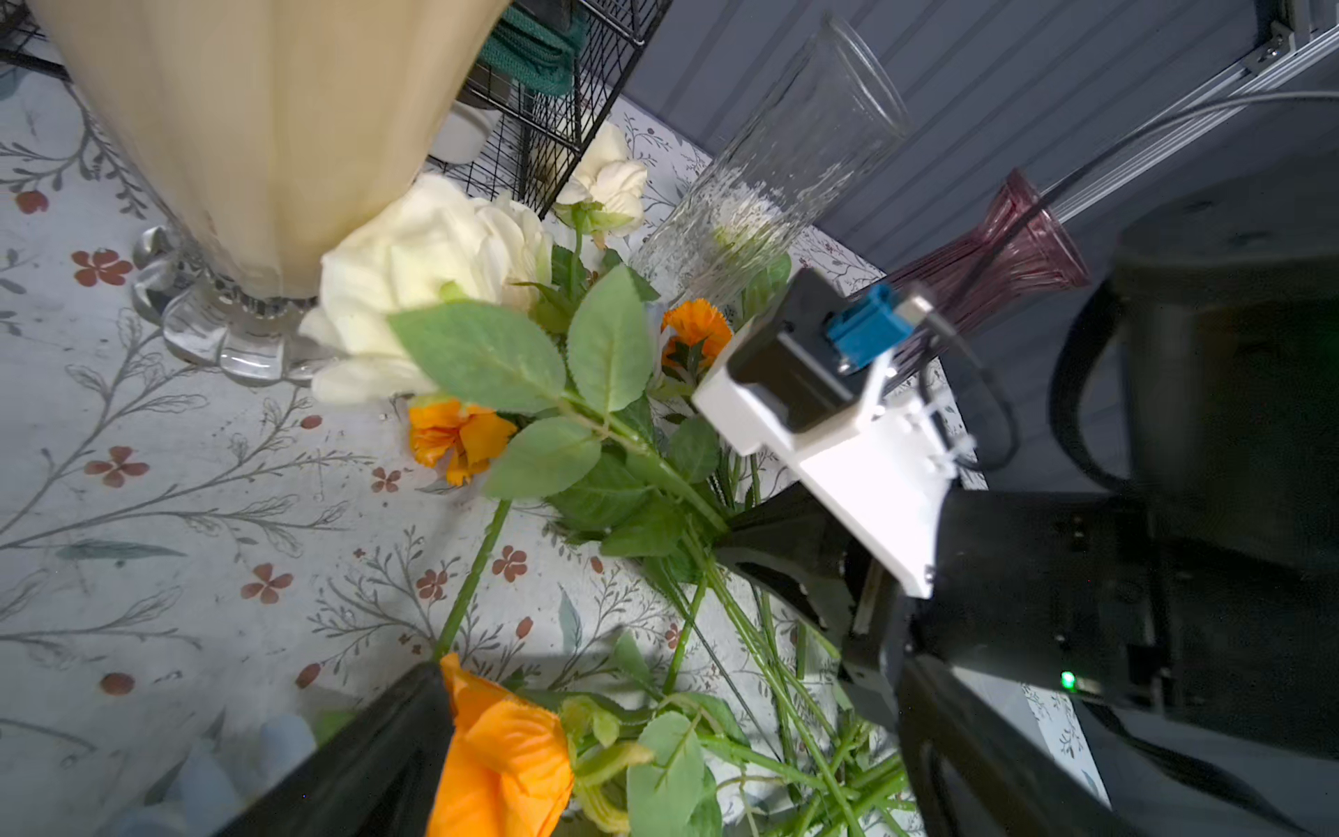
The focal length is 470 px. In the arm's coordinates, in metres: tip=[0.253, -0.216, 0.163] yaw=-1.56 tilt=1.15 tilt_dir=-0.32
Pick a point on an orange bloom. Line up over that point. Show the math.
Orange bloom: pixel (508, 760)
Where the gripper would land: (515, 706)
Offset right in the picture ~ -0.001 m
Offset up in the picture ~ -0.014 m
Picture right, in the arm's axes = (cos(yaw), sin(yaw)) = (cos(-1.56), sin(-1.56)) = (0.011, -1.000)
Picture up, in the arm's axes = (-sin(yaw), cos(yaw)) = (1.000, 0.011)
Move = offset right * picture right + offset up * picture up = -0.001 * (0.011, -1.000) + (-0.014) * (1.000, 0.011) = (-0.014, 0.001) m
New position = tip + move = (0.253, -0.216) + (-0.014, 0.001) = (0.239, -0.215) m
Length of the move = sqrt((-0.014)**2 + 0.001**2) = 0.014 m
Lined up already (within 0.02 m)? 0.014 < 0.02, so yes
